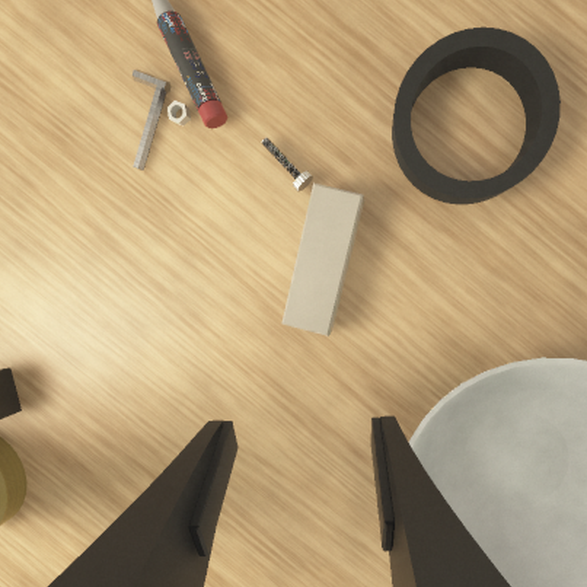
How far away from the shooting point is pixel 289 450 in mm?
284

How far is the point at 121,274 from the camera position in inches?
11.95

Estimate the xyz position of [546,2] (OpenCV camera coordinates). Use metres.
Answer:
(0.159, -0.181, 0.225)

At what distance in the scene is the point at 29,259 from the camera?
320mm

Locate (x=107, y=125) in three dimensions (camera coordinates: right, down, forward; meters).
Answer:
(-0.131, -0.119, 0.297)

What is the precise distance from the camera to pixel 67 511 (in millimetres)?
331

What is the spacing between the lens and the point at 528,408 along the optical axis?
0.24 metres

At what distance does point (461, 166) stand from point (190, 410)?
26.6cm

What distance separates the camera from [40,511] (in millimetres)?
337

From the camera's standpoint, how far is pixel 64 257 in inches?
12.32

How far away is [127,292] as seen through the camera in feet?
1.00

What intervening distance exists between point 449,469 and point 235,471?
0.535 ft

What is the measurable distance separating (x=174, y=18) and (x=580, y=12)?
0.26m
